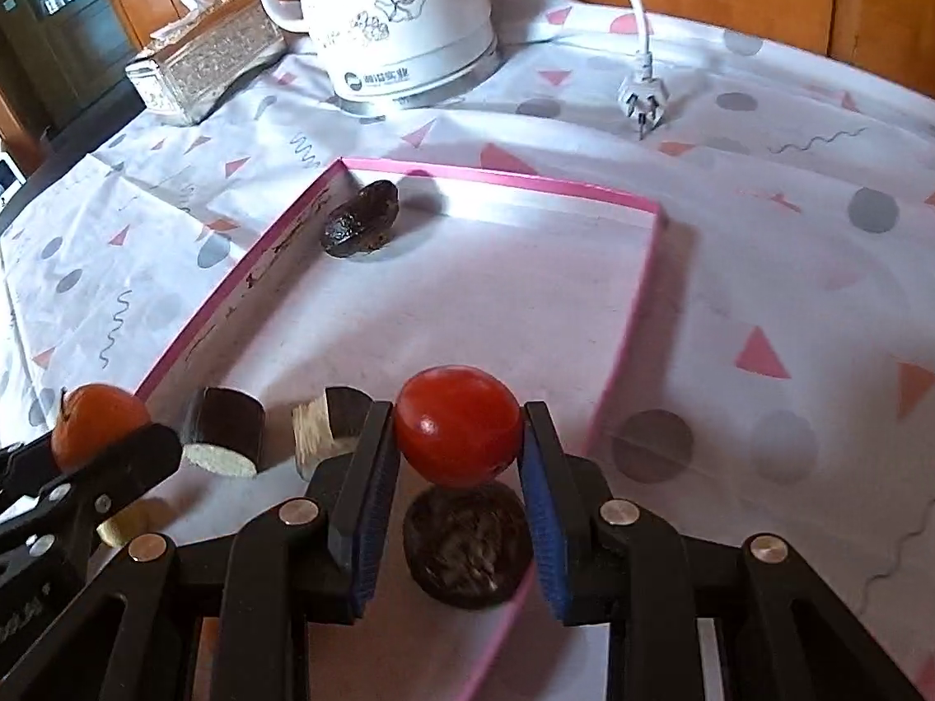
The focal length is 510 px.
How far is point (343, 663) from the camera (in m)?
0.135
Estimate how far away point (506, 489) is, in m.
0.150
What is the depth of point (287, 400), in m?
0.215
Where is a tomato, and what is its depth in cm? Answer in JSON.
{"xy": [458, 424], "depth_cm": 10.6}
